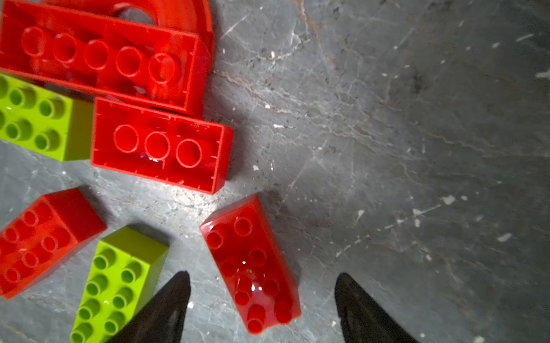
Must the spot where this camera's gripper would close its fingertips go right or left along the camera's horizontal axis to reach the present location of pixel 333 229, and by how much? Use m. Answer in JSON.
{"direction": "right", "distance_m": 0.043}

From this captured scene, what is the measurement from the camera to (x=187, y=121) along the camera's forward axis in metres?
0.093

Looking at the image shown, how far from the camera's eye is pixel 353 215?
0.369 feet

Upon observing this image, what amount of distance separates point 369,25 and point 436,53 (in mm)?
37

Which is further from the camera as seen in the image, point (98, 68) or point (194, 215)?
point (194, 215)

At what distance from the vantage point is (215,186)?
0.309 feet

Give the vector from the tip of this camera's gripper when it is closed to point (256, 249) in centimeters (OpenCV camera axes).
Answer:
(-0.2, -1.4, 0.1)

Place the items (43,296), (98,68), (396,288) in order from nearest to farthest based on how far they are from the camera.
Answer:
(98,68), (396,288), (43,296)

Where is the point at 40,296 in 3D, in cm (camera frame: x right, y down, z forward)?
(-15.9, 8.4, 13.7)

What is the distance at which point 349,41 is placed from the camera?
0.101m

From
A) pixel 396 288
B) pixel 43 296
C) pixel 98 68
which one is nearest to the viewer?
pixel 98 68

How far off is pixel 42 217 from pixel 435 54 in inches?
8.87

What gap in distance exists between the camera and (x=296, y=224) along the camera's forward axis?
0.379 feet

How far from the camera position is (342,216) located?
0.113m

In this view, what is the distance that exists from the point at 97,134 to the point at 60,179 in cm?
6.1

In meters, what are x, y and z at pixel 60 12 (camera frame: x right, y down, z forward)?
(-0.093, -0.069, 0.089)

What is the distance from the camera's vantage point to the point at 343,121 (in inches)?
4.18

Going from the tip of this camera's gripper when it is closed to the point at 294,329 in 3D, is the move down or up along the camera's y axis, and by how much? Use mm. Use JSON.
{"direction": "down", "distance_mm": 46}

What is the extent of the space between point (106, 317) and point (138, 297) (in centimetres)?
2.4

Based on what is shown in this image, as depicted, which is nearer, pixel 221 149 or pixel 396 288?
pixel 221 149

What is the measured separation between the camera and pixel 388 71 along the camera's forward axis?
0.101m

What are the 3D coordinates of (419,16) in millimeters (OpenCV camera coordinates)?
(79, -74, 97)

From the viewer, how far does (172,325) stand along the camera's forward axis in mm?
80

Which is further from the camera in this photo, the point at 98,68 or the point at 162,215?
the point at 162,215

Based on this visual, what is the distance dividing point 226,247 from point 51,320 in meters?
0.155

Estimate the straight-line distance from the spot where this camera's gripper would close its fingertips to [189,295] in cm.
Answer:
3.7

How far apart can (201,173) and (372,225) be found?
0.101 meters
